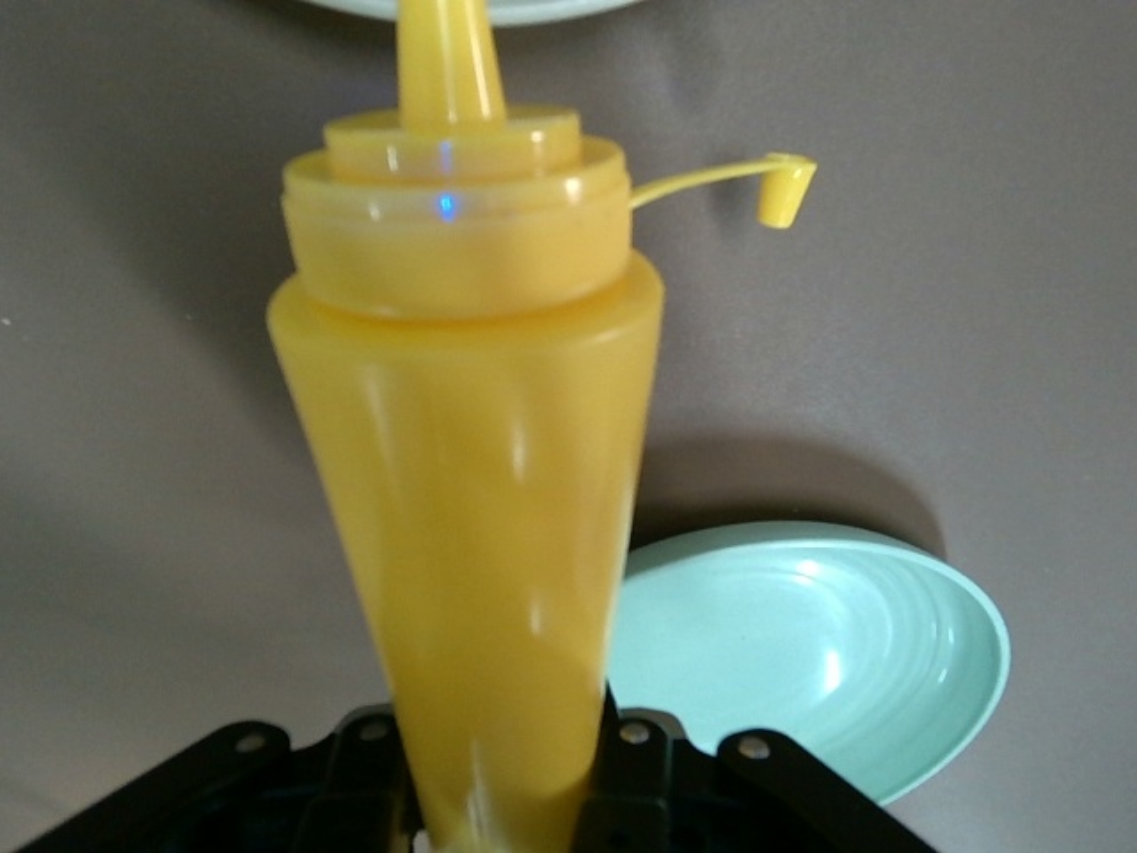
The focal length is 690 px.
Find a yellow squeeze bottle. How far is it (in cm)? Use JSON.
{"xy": [464, 320], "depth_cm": 8.3}
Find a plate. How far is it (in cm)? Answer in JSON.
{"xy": [830, 635], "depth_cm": 25.8}
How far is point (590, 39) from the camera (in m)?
0.144
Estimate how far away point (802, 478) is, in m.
0.217
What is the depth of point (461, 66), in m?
0.082
